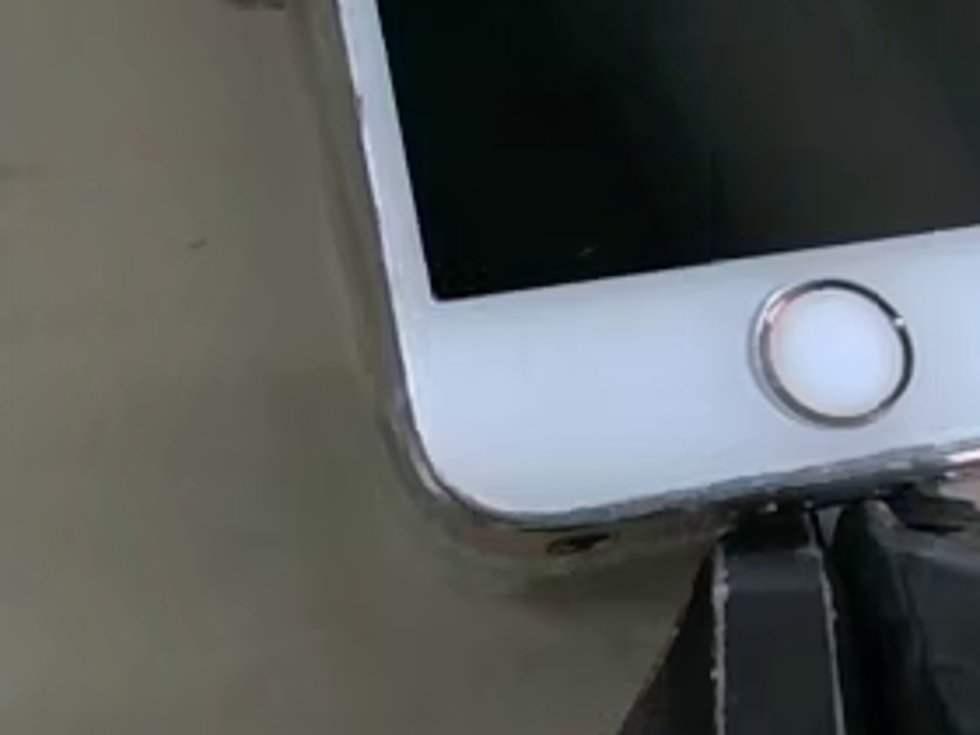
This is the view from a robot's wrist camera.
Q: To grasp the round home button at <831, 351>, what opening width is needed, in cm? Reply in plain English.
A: The real-world width of the round home button at <831, 351> is close to 1.1 centimeters.
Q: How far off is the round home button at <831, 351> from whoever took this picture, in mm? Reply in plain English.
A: From the viewpoint of this photo, the round home button at <831, 351> is 95 millimeters away.
